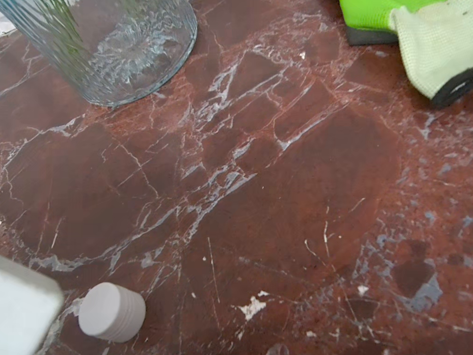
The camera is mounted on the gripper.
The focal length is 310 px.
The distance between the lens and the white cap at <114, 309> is 15.0 cm.
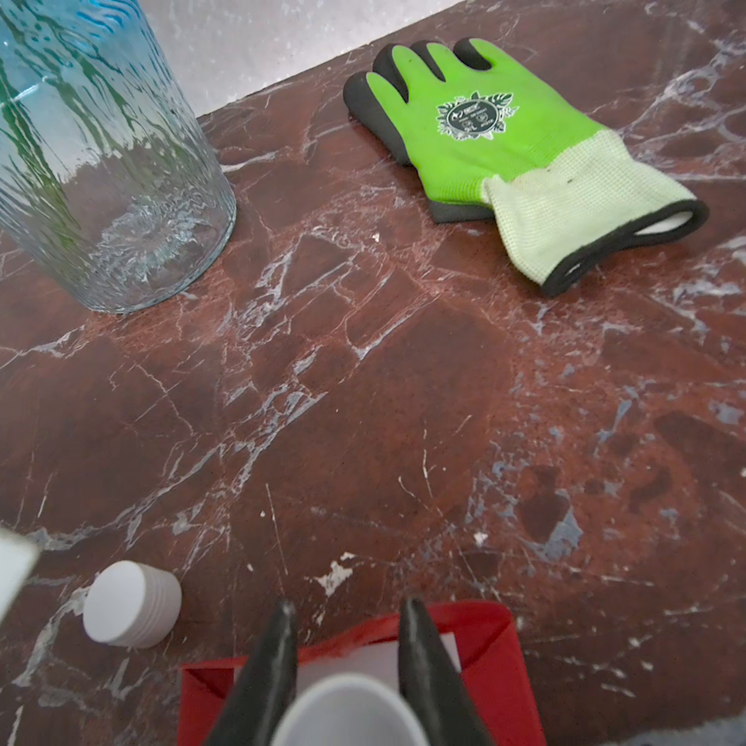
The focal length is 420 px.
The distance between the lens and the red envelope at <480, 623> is 12.7 cm.
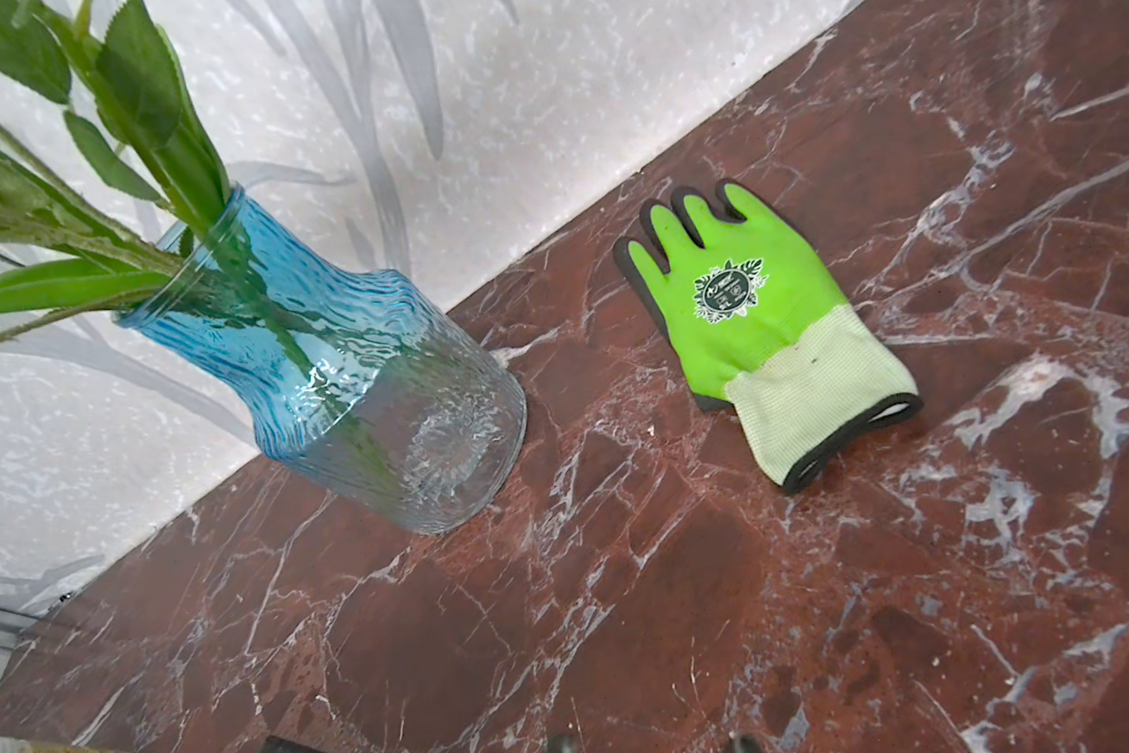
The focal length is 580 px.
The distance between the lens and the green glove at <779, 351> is 31.3 cm.
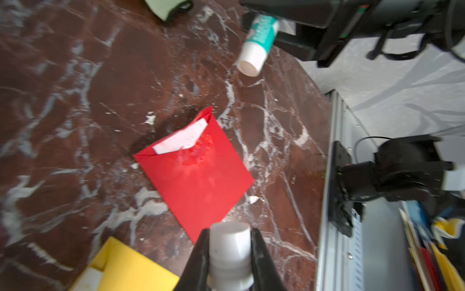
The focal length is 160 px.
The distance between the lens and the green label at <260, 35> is 14.0 cm.
